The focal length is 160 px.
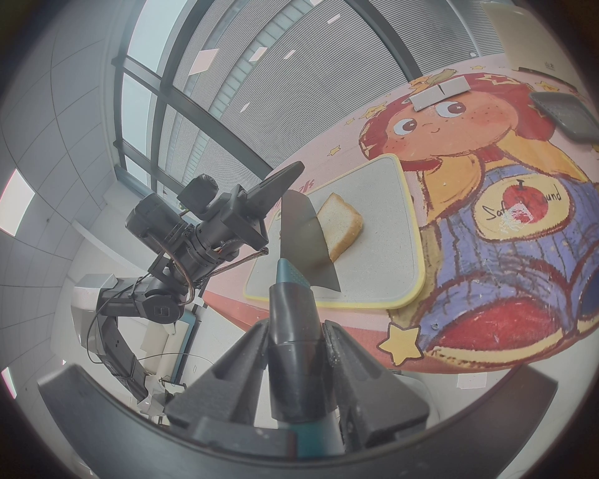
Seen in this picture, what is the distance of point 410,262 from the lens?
105 millimetres

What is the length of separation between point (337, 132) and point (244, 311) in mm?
479

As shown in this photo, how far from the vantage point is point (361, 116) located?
346 millimetres

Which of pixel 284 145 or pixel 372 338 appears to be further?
pixel 284 145

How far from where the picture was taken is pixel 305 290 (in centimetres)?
8.8

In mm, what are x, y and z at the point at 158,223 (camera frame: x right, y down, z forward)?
(-156, -17, 144)

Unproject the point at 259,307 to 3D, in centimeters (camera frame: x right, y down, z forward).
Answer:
(-5.4, 9.3, 20.6)

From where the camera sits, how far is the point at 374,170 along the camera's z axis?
0.19 metres

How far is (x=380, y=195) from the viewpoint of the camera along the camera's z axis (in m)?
0.16

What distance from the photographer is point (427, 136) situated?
154 millimetres

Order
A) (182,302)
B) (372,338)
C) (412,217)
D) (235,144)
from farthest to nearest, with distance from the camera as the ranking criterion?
(235,144), (182,302), (412,217), (372,338)

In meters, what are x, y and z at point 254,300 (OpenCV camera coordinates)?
(-0.065, 0.089, 0.224)

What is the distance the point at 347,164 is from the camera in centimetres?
25.8

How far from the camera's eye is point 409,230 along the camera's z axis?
0.12m

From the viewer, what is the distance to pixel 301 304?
8.0 centimetres

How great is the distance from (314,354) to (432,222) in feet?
0.42

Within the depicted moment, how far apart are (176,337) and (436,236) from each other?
10.799 ft

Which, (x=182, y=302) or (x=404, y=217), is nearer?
(x=404, y=217)

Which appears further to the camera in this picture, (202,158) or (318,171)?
(202,158)

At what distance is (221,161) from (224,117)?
1.628 feet

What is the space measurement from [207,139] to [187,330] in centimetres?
286.6

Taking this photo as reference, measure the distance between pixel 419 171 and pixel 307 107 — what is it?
1.29 metres

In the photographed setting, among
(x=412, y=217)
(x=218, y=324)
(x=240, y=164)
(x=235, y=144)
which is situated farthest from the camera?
(x=218, y=324)
